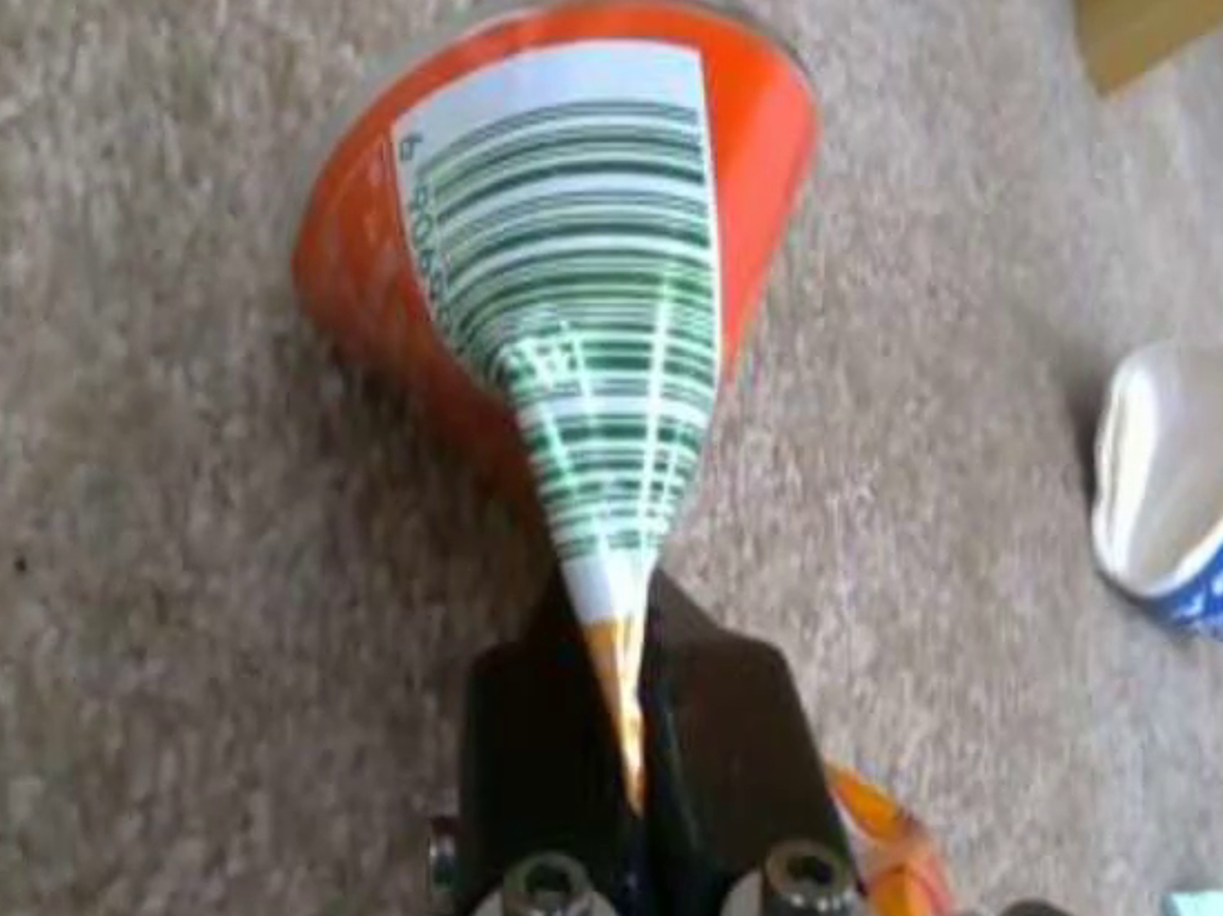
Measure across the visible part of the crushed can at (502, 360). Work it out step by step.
Actual span ≈ 5.0 cm
Edge pixels: (306, 309), (711, 416)
Span in pixels = √((711 − 306)² + (416 − 309)²) = 419 px
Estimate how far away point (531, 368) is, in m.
0.11
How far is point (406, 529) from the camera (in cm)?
14.1
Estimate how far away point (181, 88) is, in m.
0.13
